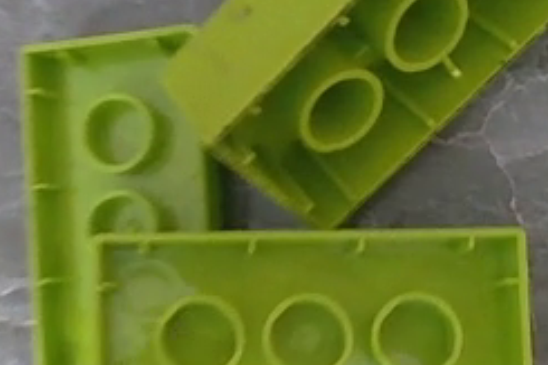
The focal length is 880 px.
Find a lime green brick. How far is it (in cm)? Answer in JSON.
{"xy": [112, 157], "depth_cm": 14.8}
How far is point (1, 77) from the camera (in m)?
0.164
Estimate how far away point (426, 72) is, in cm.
13.2
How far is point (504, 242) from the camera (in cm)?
12.8
